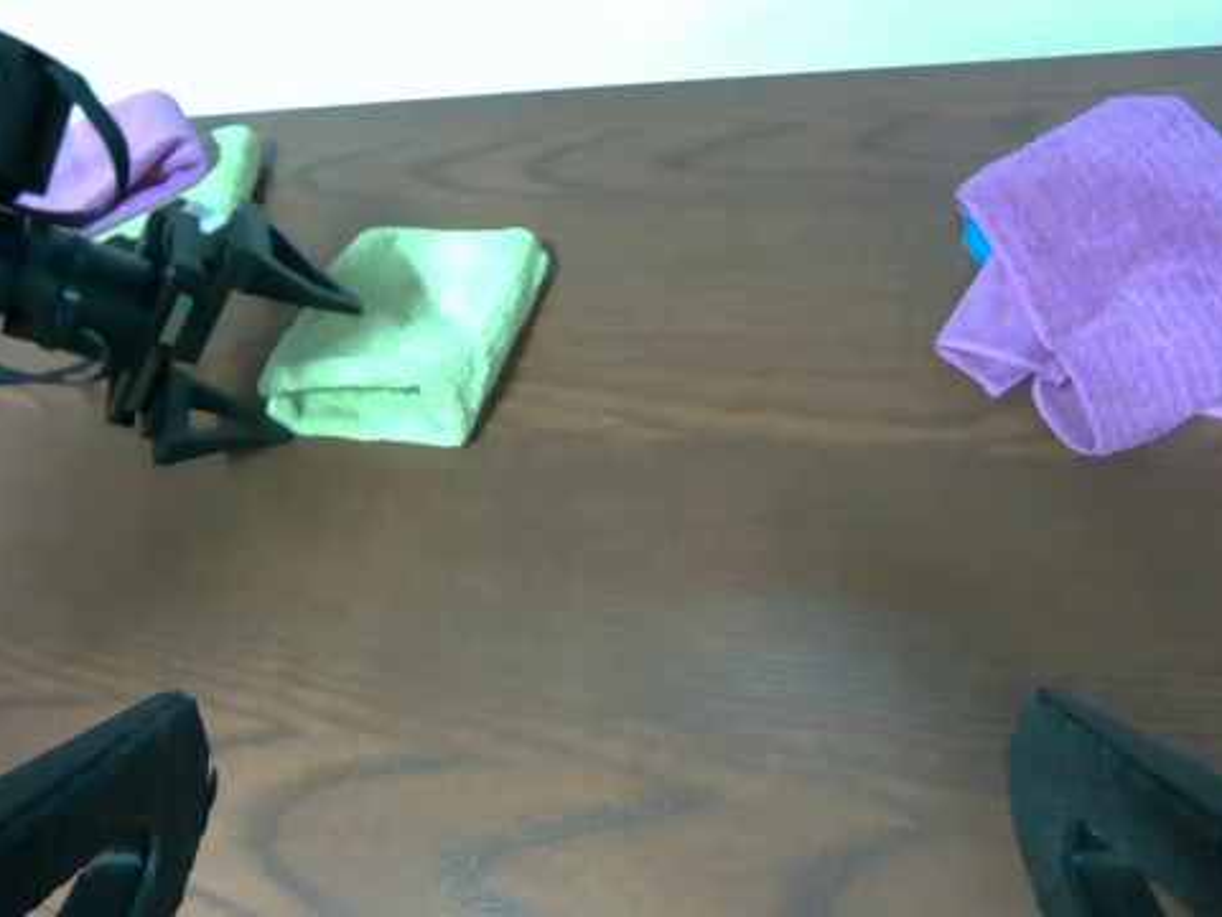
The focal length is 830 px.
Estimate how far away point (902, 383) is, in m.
0.435
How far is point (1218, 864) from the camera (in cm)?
6.5
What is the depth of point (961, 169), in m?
0.523
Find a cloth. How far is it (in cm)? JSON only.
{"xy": [1177, 296], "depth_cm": 38.5}
